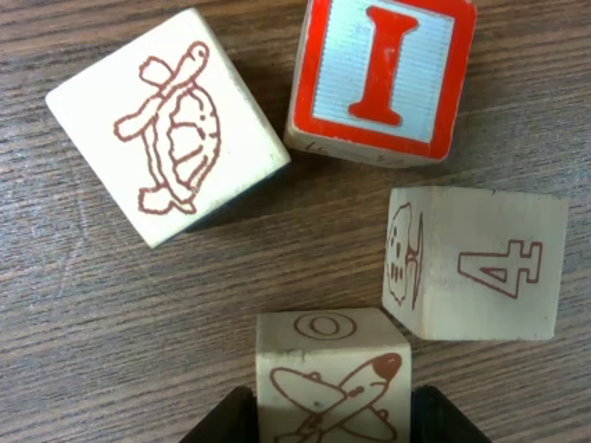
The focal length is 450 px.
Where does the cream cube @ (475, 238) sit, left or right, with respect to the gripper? Right
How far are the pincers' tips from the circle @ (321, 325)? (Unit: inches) Roughly 0.7 inches
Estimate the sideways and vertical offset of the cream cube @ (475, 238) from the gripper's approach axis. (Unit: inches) 1.1 inches to the right, 1.4 inches up
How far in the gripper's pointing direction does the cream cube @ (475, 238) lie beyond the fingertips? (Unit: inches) Roughly 0.3 inches
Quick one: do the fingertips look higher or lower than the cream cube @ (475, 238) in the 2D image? Lower
